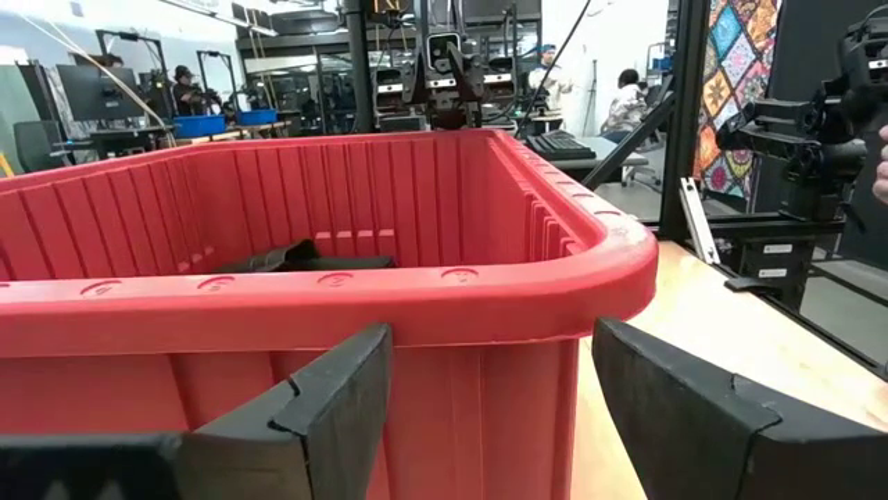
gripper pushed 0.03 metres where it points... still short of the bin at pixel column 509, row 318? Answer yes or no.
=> No
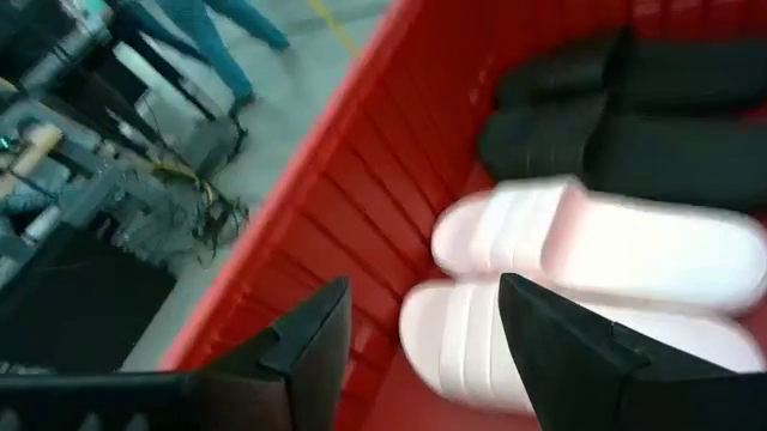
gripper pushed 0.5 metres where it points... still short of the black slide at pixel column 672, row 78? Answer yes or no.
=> No
